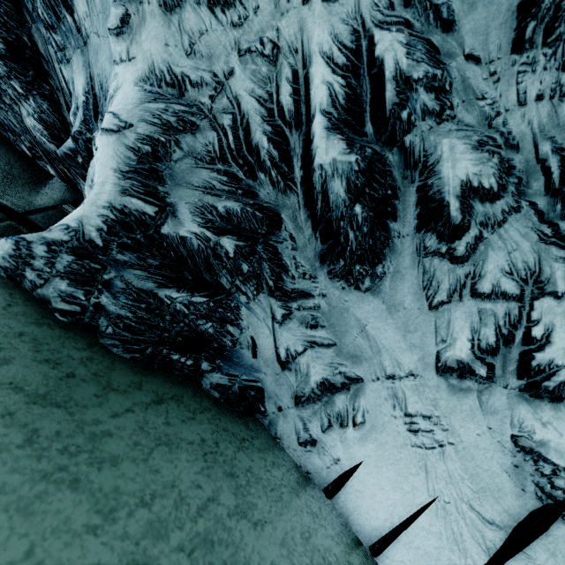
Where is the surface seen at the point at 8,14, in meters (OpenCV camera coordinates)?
(-1.18, -1.15, 1.22)

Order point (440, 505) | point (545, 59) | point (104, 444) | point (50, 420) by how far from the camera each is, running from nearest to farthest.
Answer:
point (50, 420)
point (104, 444)
point (545, 59)
point (440, 505)

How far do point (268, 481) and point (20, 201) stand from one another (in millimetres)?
1353

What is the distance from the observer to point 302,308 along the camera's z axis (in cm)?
97

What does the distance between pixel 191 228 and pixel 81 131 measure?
0.80 m

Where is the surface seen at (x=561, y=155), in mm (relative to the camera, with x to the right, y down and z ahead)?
(766, -347, 775)

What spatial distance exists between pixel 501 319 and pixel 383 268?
356 mm

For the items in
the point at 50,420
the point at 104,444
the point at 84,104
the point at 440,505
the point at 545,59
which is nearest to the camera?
the point at 50,420

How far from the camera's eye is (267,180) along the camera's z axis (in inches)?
35.2

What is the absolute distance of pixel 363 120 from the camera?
816 mm

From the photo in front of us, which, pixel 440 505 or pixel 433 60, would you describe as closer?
pixel 433 60

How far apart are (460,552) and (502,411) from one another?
17.9 inches

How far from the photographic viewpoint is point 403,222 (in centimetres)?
87

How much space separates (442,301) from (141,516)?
2.99 ft

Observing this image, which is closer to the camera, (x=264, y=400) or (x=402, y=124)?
(x=402, y=124)

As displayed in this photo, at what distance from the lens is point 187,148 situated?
872mm

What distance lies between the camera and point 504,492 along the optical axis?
0.86 meters

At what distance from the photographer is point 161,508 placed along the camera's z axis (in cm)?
58

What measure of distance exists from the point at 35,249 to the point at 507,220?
4.18ft

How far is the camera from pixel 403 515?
93 centimetres

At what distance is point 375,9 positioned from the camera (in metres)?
0.78

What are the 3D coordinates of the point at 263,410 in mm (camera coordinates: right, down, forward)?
(-70, 474, 1043)
